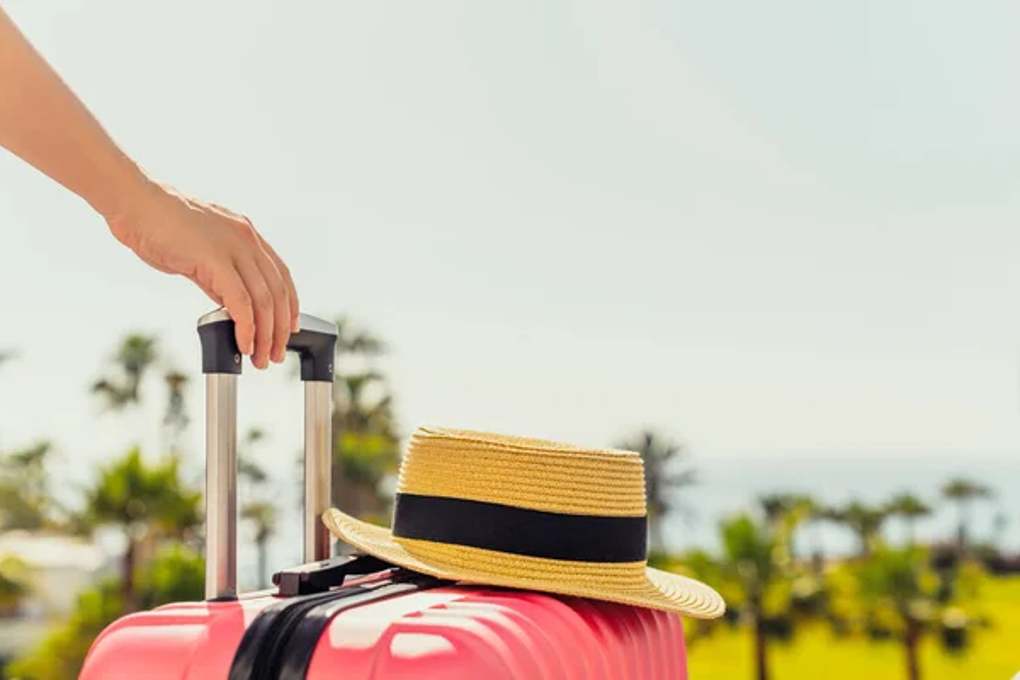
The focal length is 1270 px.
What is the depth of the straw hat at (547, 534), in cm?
94.8
